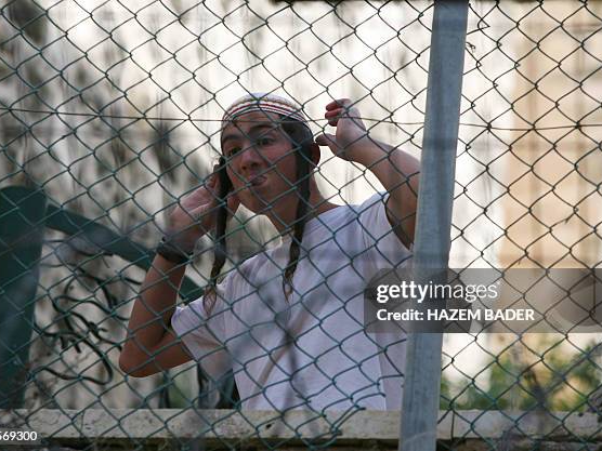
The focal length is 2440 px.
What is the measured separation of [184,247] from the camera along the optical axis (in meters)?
6.75

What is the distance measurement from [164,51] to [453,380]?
2338 millimetres

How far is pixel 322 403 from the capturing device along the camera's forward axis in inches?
255

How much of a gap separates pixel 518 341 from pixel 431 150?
0.53 meters

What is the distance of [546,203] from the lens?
273 inches

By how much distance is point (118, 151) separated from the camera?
780 centimetres

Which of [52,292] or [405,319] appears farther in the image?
[52,292]

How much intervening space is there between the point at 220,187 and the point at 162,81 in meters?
0.36

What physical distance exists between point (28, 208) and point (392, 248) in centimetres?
200

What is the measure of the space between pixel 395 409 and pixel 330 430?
0.80 feet

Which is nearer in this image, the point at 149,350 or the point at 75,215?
the point at 149,350

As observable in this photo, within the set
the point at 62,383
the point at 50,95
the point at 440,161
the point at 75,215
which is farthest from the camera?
the point at 62,383

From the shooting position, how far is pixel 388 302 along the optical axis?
650 cm

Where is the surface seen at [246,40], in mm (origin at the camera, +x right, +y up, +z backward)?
(-143, 485, -6379)

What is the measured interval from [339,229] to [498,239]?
1.42 ft

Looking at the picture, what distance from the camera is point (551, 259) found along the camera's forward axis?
265 inches

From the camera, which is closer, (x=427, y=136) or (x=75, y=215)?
(x=427, y=136)

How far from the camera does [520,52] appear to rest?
22.4 ft

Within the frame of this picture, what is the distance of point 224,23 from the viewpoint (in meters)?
6.41

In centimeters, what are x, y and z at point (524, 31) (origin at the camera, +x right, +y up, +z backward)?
(62, 54, -677)

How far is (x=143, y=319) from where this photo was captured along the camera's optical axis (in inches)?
273

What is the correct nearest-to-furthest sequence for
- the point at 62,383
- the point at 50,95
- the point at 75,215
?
the point at 75,215, the point at 50,95, the point at 62,383

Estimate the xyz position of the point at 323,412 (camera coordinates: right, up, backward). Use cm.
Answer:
(6, -50, -646)
